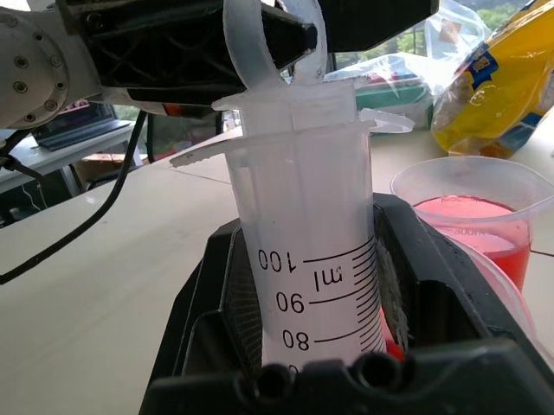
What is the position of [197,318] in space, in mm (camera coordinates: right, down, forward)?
(-13, 20, 62)

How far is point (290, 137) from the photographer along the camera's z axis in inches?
2.76

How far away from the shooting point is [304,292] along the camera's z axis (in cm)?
7.8

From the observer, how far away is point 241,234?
90 mm

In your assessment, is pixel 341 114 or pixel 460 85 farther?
pixel 460 85

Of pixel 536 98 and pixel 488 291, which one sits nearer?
pixel 488 291

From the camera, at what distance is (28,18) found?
0.141m

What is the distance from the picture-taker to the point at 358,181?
0.250 ft

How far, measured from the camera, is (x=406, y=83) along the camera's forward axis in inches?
19.58

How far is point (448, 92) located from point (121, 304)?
44.1 cm

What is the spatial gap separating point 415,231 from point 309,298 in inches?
1.09

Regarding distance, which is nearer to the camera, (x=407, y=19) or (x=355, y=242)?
(x=355, y=242)

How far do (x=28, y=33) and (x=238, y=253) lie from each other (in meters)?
0.141

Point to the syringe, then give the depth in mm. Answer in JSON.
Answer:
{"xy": [306, 233], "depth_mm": 75}

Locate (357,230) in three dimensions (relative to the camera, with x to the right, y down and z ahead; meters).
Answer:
(0.019, 0.005, 0.078)

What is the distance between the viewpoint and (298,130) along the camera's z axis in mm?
70

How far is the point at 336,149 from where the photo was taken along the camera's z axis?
72 mm

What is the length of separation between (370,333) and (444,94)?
44.5cm
